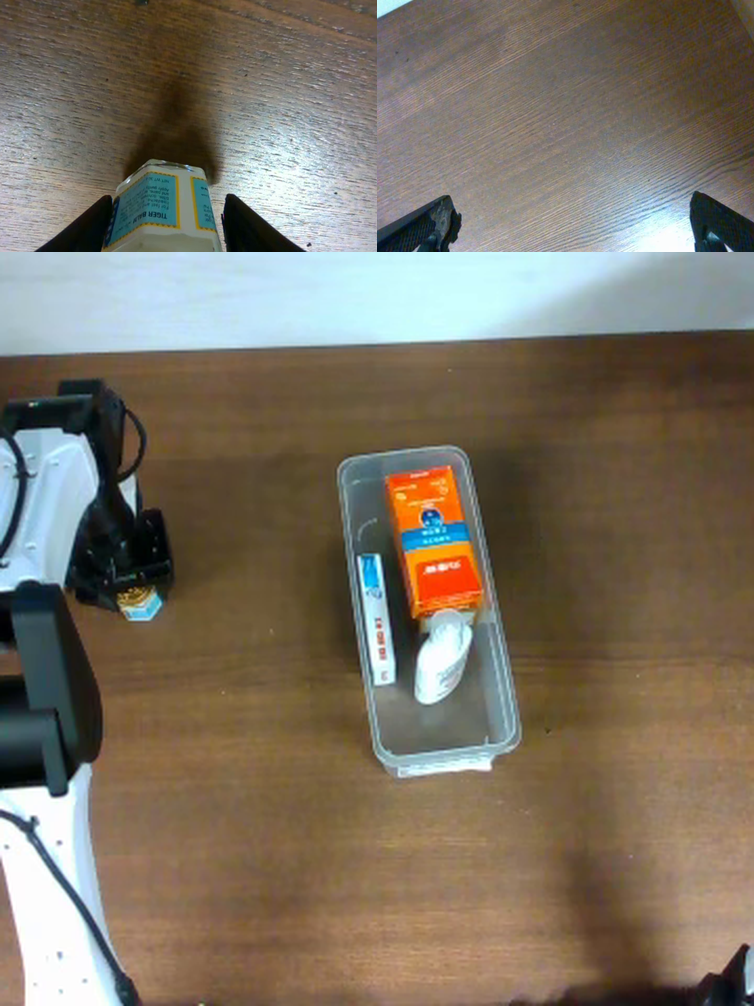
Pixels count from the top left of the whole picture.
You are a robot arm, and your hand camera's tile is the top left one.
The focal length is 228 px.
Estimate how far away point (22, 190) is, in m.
0.102
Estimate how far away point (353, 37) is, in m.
0.067
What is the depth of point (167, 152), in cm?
9.0
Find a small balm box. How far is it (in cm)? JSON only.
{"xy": [160, 209], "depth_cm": 6.9}
